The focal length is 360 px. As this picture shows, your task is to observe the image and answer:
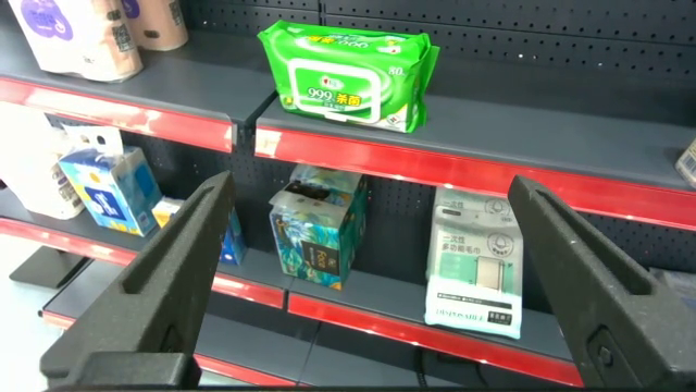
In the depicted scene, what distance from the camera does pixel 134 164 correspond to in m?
0.730

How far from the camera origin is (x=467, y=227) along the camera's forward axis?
0.694 meters

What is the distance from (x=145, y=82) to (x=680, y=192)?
668 millimetres

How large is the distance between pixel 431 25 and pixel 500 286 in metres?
0.475

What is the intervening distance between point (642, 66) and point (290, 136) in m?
0.551

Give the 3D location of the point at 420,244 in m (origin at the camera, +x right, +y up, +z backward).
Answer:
(0.155, -0.090, -0.786)

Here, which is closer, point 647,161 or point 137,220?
point 647,161

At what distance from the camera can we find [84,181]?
719 millimetres

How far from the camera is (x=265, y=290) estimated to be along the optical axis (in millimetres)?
709

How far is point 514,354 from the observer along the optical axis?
639mm

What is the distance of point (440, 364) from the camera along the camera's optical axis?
3.075 ft

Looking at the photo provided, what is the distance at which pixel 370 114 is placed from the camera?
0.420m

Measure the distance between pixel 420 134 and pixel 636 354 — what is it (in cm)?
37.4

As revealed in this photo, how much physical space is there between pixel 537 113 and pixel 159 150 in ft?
2.455

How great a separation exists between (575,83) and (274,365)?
89.8 cm

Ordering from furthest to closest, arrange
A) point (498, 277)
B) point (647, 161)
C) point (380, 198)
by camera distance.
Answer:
1. point (380, 198)
2. point (498, 277)
3. point (647, 161)

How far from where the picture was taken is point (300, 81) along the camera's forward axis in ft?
1.369

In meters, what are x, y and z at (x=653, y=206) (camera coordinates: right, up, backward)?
(0.317, -0.003, -0.375)

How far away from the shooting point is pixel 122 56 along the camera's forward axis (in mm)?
505

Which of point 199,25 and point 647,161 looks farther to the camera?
point 199,25

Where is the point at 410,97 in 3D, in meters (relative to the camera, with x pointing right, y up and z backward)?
(0.068, 0.118, -0.399)

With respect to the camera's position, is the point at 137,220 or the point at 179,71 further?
the point at 137,220

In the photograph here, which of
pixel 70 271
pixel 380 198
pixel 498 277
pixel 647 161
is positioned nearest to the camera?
pixel 647 161
